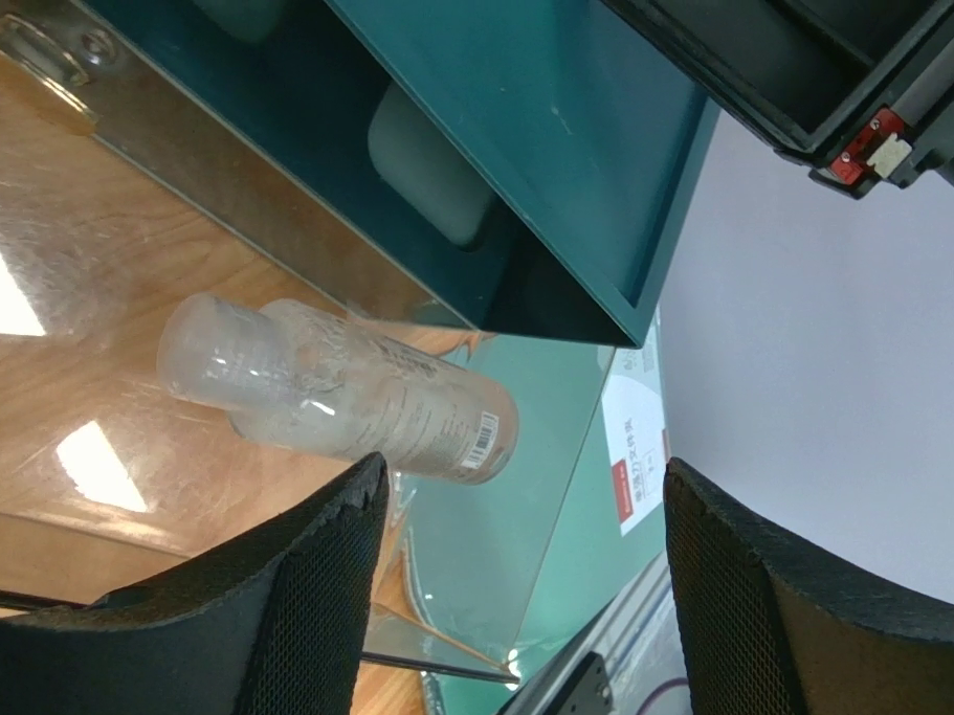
(1) State whether the gold knob at (22, 69) appears to the left or right of the gripper in the photo.
(A) left (B) right
Solution: A
(2) From the bottle at (330, 390), is the gripper toward the right or left edge of the image?
(A) left (B) right
Solution: B
(3) In the image, is the bottle at (330, 390) up or down from the gold knob at (22, 69)?
(A) up (B) down
Solution: B
